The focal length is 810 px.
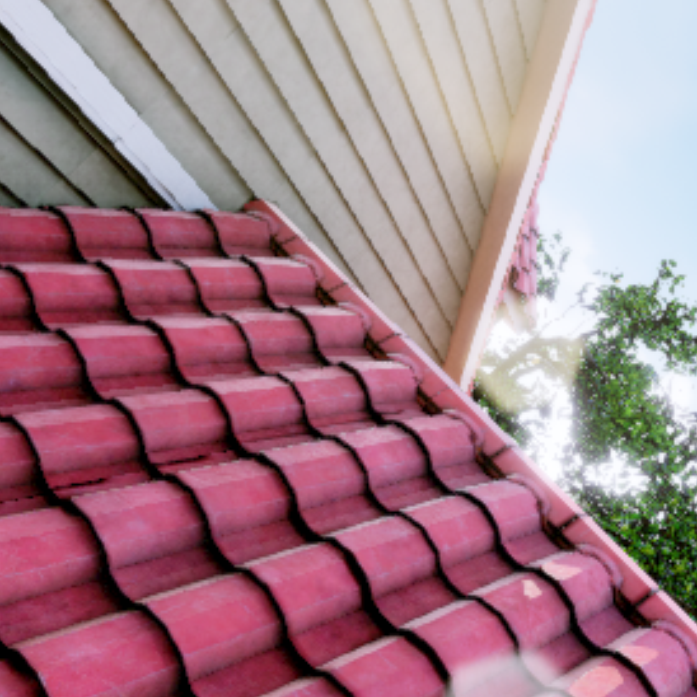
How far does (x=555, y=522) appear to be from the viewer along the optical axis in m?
4.07

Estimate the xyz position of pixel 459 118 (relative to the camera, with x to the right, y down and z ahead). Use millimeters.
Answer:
(874, -1652, 6464)

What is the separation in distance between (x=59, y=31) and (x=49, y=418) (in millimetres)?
1972

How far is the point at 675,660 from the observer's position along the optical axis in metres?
3.44

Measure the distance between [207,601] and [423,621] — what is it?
86 centimetres

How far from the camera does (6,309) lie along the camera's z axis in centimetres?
423

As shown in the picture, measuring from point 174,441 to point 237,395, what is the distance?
0.41 metres

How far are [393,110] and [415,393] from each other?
2269mm

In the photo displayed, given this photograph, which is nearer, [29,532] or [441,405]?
[29,532]

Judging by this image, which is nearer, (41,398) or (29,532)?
(29,532)

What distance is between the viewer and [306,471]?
378 centimetres

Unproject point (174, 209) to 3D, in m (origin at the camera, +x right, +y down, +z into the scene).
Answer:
(-0.99, -0.78, 5.56)

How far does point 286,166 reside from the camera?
19.1ft

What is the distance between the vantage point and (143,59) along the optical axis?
4932 mm

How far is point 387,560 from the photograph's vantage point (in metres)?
3.46

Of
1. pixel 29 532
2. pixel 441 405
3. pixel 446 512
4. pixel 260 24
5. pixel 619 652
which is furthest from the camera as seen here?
pixel 260 24

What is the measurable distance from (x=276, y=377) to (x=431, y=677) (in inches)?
73.0

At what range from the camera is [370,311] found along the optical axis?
5.16m

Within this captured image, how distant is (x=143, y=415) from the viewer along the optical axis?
3.78 meters

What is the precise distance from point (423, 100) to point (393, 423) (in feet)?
9.11

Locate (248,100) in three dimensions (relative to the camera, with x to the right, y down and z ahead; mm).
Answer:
(-519, -1384, 5395)

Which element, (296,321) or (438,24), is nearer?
(296,321)

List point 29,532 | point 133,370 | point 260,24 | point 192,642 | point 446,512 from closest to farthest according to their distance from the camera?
point 192,642
point 29,532
point 446,512
point 133,370
point 260,24
